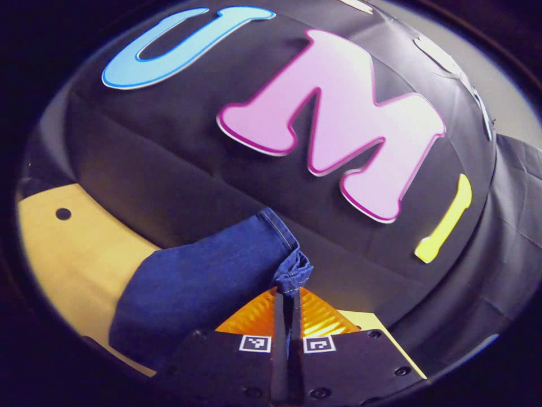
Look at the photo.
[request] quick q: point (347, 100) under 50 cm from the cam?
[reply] Yes
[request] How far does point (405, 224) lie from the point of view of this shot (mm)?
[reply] 295 mm
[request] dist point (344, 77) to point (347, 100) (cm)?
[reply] 4.8 cm
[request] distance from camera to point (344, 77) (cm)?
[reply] 19.9 cm
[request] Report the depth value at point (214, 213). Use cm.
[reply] 27.9 cm
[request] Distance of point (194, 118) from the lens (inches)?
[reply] 8.6 in
